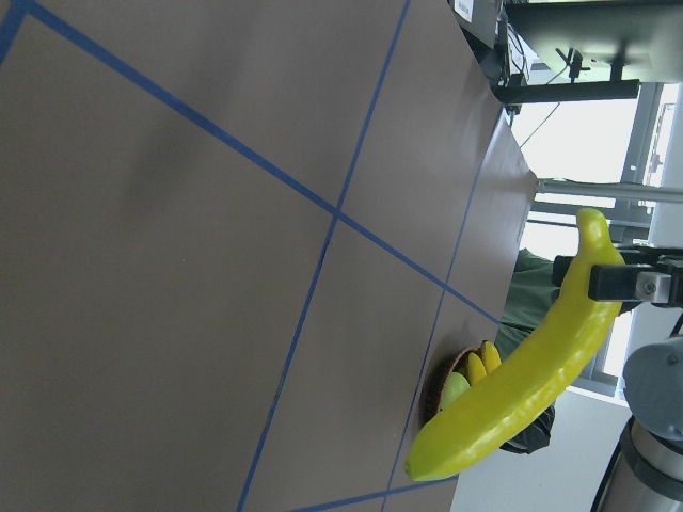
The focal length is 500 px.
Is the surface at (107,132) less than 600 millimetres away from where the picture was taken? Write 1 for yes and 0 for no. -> 1
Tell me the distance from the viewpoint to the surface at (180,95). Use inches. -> 16.9 inches.
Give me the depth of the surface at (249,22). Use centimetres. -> 47.5 centimetres.
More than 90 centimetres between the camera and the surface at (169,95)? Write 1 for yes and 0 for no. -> 0
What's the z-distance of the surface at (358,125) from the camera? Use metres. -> 0.644 metres.
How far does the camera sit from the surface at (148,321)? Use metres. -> 0.440 metres.
